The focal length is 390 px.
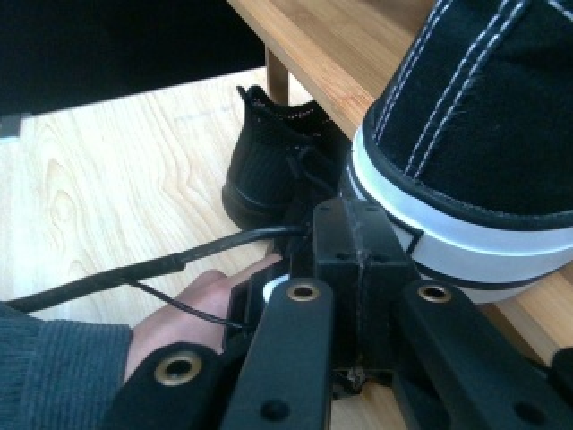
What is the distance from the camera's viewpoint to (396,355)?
0.080 m

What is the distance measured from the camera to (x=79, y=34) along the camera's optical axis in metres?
0.998

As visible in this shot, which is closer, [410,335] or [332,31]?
[410,335]

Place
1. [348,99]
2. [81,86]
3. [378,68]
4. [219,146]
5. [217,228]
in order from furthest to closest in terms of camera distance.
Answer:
[81,86] → [219,146] → [217,228] → [378,68] → [348,99]

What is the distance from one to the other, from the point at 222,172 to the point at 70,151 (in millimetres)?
178

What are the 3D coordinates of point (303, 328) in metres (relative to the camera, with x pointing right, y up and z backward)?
(0.003, -0.019, -0.064)

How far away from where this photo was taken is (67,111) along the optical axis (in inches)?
19.76

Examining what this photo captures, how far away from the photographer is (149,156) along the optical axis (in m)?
0.445

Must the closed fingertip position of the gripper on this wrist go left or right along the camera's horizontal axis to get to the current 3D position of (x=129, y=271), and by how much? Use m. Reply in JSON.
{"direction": "left", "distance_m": 0.104}

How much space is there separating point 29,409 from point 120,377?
43 millimetres

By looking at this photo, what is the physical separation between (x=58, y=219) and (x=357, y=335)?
0.382 m

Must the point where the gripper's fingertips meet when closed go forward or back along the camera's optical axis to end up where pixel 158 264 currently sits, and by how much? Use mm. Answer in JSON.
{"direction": "forward", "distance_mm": 107}

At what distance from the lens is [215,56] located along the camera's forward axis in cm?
117.3

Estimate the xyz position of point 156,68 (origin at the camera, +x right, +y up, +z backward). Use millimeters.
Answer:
(-367, 414, -1121)

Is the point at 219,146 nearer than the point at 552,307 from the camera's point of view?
No

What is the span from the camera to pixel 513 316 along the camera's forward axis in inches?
4.33

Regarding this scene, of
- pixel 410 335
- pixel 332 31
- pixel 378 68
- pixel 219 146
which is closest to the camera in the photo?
pixel 410 335

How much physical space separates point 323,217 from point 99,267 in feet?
0.987

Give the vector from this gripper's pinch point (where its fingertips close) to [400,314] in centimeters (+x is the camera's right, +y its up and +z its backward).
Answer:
(0.7, -1.3, 3.9)

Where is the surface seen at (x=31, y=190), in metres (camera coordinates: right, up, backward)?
(-0.260, 0.025, -0.410)

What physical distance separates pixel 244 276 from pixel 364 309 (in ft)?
0.507

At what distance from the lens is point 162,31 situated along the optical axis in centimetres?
107.2

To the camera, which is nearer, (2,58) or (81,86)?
(2,58)

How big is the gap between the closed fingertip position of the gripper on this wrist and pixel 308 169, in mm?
128

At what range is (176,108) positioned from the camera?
0.508 m

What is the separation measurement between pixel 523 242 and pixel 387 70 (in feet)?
0.422

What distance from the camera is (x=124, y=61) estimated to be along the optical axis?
1.079 m
